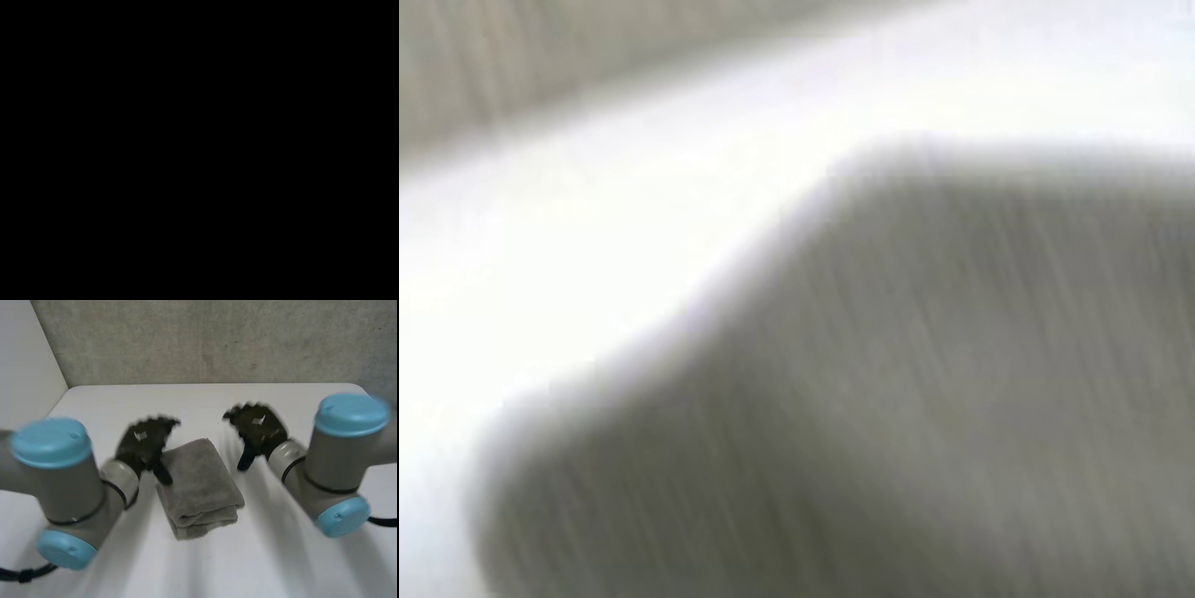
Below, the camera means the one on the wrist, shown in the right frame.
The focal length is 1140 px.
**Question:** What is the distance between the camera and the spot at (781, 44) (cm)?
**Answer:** 73.3 cm

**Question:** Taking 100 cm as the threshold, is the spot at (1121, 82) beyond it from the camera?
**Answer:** no

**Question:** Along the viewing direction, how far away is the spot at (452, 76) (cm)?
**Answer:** 65.4 cm

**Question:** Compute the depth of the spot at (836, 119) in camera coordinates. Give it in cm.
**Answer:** 59.6 cm

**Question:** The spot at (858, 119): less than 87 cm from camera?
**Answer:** yes

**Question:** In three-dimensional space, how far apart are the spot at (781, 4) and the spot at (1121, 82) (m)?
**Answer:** 0.247 m

